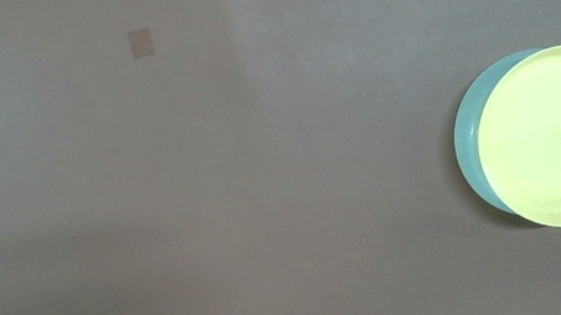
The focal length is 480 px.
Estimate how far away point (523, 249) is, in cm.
53.1
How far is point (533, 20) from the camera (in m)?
0.51
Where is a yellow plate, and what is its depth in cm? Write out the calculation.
Position in the image: (544, 115)
Opposite edges: (542, 51), (542, 223)
Size in the image = 223 - 51 = 172 px
Actual size ~ 18.0 cm
Distance from the camera = focal length * actual size / size in the image = 480 * 18.0 / 172 = 50.2 cm
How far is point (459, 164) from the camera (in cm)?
52.4
